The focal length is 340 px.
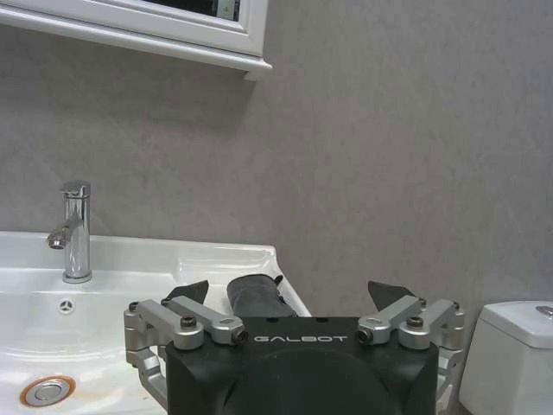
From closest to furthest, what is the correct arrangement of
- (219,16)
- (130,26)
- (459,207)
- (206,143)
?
(130,26) < (219,16) < (206,143) < (459,207)

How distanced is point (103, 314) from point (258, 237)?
1.183 feet

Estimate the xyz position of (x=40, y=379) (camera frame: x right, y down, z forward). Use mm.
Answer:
(-384, 279, 553)

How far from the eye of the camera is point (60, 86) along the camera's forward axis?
64.2 centimetres

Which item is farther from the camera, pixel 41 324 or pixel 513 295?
pixel 513 295

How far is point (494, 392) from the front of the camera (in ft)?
3.128

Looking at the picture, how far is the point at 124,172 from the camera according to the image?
0.703 metres

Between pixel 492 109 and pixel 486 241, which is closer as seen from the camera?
pixel 492 109

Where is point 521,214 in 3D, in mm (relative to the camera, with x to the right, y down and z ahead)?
(739, 13, 999)

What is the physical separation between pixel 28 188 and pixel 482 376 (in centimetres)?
126.9

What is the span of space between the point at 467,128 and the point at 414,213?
266 millimetres

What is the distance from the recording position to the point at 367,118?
2.678 feet

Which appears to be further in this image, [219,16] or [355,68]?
[355,68]

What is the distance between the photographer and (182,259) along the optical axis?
0.732 metres

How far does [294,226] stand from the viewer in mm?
826

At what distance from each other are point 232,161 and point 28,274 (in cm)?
46.1

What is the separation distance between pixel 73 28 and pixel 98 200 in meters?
0.321

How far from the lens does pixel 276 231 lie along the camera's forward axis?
2.679ft

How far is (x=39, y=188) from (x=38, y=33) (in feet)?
0.951

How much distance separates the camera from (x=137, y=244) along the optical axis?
0.714m

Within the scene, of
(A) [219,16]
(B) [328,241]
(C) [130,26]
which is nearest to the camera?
(C) [130,26]

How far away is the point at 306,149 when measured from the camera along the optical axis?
79.3 cm

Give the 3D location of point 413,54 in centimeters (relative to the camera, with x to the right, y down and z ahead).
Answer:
(33.9, -37.8, 81.1)
